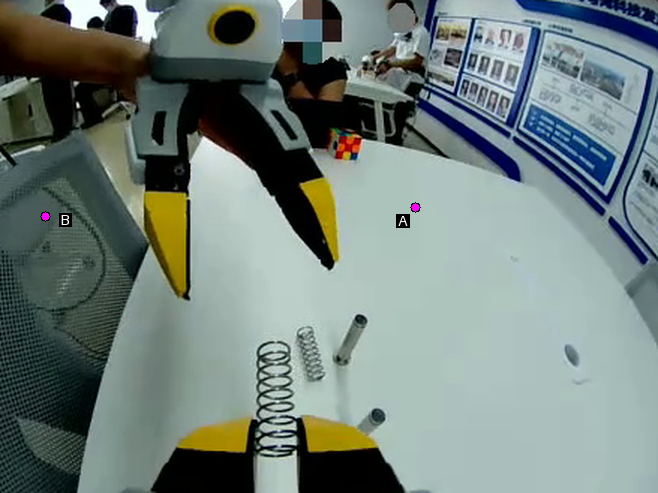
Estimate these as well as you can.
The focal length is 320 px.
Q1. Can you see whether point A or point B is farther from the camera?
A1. Point A

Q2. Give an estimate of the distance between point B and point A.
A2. 55.9 cm

